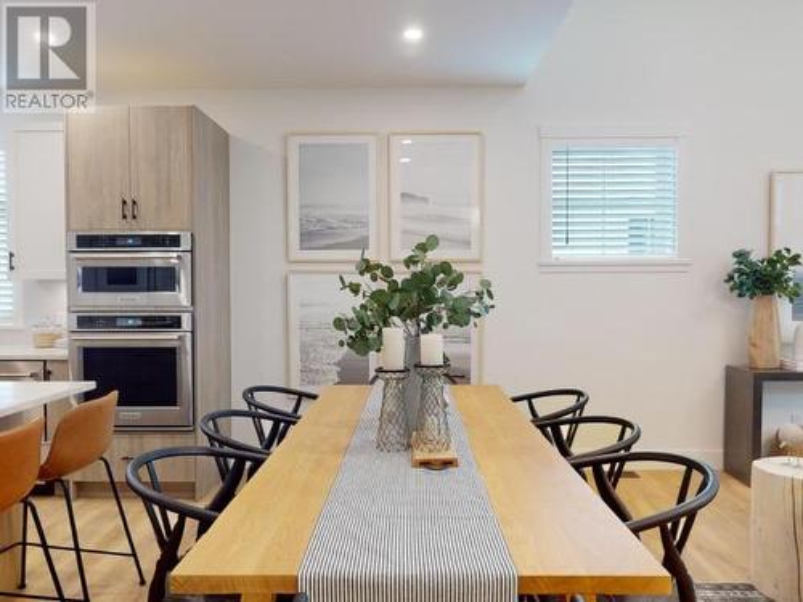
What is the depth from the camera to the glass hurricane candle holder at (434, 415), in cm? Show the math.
Edge pixels: (432, 366), (431, 453)
Real size across the view ≈ 25.1 cm
Apparent size = √((432 - 431)² + (453 - 366)²) = 87 px
Focal length ≈ 660 px
Depth = focal length · real size / apparent size = 660 · 25.1 / 87 = 190.4 cm
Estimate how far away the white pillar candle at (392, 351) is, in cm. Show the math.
Edge pixels: (394, 326), (391, 370)
Real size across the view ≈ 13.4 cm
Apparent size = √((394 - 391)² + (370 - 326)²) = 44 px
Depth = focal length · real size / apparent size = 660 · 13.4 / 44 = 201.0 cm
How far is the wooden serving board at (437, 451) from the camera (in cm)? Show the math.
Edge pixels: (410, 452), (456, 452)
Real size across the view ≈ 12.5 cm
Apparent size = 456 - 410 = 46 px
Depth = focal length · real size / apparent size = 660 · 12.5 / 46 = 179.3 cm
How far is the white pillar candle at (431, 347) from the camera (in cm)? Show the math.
Edge pixels: (431, 332), (431, 366)
Real size across the view ≈ 10.3 cm
Apparent size = 366 - 332 = 34 px
Depth = focal length · real size / apparent size = 660 · 10.3 / 34 = 199.9 cm
